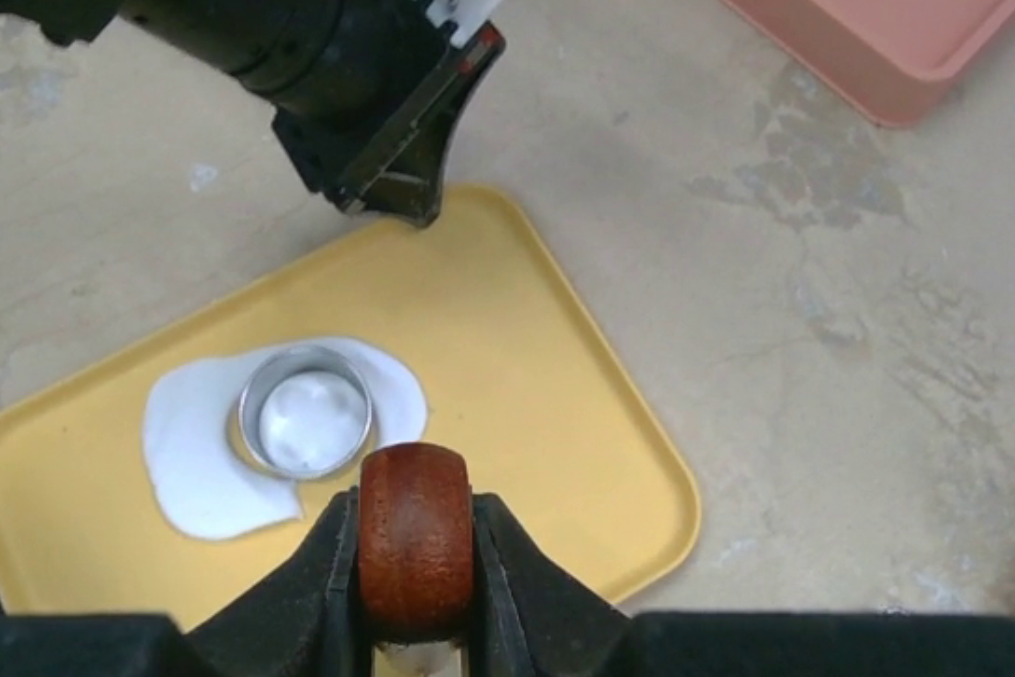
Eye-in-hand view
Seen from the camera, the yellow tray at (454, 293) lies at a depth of 418 millimeters.
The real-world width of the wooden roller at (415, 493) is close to 16 millimeters.
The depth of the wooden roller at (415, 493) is 113 millimeters.
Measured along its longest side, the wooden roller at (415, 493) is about 27 millimeters.
